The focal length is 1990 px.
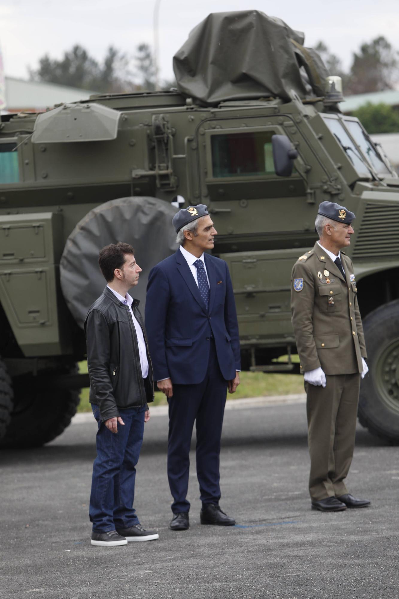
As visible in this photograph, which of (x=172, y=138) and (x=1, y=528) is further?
(x=172, y=138)

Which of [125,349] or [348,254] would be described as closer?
[125,349]

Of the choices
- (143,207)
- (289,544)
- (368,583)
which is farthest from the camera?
(143,207)

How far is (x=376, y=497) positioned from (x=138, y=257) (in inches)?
178

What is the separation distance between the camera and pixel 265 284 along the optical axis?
56.3 feet

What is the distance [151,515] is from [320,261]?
203 cm

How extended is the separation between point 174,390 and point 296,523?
1115 mm

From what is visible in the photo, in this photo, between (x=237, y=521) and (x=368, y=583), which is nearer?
(x=368, y=583)

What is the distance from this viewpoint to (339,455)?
42.2 ft

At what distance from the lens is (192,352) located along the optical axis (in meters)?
12.1

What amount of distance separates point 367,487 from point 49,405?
6807mm

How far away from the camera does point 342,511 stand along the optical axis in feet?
41.0

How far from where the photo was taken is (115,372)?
37.4 feet

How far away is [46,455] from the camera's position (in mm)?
19506

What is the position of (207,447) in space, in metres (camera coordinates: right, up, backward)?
(0.05, -0.92, -12.33)

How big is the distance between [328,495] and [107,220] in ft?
16.5

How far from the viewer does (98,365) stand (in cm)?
1128

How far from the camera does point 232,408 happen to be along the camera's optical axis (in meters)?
24.8

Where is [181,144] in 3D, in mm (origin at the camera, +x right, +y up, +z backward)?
(-163, 1382, -17737)

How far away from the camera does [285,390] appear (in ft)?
87.7

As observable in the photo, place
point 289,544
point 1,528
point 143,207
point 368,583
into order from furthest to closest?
1. point 143,207
2. point 1,528
3. point 289,544
4. point 368,583

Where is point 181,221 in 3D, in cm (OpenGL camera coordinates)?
(-11, 47, -1216)

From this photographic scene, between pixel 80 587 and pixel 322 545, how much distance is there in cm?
163
